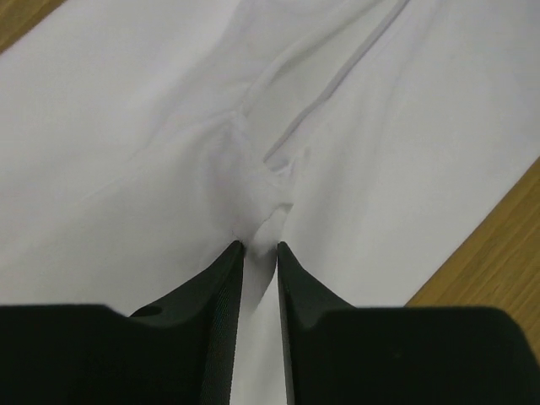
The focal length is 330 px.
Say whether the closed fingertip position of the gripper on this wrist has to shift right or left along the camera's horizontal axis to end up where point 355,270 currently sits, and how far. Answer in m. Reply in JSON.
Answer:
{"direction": "right", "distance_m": 0.054}

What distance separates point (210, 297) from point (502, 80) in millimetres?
205

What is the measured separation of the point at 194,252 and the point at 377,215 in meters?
0.102

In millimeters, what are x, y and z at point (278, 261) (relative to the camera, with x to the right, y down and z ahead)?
(2, 20, 121)

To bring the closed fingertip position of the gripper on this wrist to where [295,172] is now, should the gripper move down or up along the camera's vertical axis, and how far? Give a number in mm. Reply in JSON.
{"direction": "up", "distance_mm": 36}

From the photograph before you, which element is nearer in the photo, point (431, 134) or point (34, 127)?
point (34, 127)

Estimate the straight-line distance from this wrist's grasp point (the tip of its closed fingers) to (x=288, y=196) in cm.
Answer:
3.4

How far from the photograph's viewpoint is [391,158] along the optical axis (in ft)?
0.595

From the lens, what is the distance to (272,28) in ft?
0.512

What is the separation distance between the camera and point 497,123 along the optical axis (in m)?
0.192

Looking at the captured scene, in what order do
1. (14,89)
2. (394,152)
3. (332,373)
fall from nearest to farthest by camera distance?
(332,373), (14,89), (394,152)

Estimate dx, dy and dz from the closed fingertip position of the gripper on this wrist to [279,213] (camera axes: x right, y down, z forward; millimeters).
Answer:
(10, -15, 19)

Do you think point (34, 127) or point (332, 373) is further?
point (34, 127)

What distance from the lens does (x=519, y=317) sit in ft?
0.742

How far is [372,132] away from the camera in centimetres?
17.4

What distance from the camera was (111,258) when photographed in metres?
0.158

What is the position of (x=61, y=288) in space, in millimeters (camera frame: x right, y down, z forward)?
(-101, 39, 157)

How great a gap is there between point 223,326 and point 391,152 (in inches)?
5.48

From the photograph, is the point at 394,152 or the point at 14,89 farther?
the point at 394,152

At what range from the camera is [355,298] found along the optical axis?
0.194m

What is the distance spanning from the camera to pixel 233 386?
18.8 centimetres

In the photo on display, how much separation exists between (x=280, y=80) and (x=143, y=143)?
7.1 cm

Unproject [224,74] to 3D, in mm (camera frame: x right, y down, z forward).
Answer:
(-23, -62, 155)

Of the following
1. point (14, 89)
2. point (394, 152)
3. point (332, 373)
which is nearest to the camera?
point (332, 373)

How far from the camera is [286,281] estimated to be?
96 mm

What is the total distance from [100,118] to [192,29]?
0.058 m
